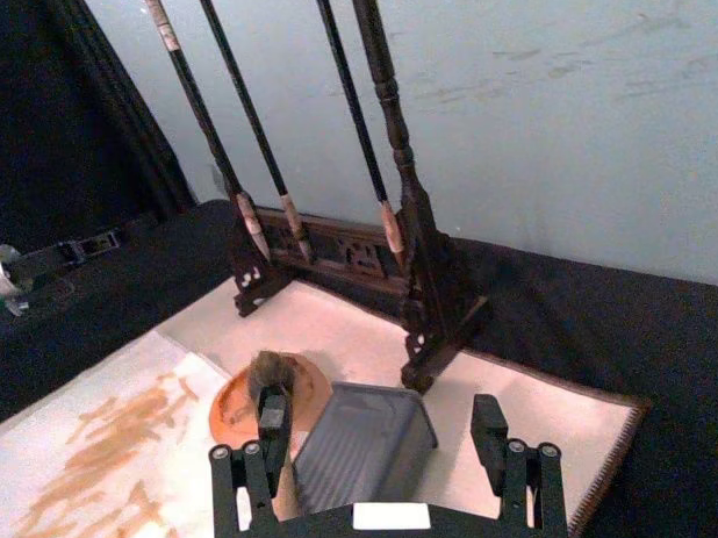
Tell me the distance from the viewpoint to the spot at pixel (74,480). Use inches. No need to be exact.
14 inches.

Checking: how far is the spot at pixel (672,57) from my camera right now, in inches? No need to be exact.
11 inches.

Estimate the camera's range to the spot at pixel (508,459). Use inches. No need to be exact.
5 inches.

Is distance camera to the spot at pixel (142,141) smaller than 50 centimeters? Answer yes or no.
No.

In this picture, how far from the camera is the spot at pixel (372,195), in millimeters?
591 millimeters.

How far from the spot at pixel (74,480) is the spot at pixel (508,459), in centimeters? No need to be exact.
38 centimeters.

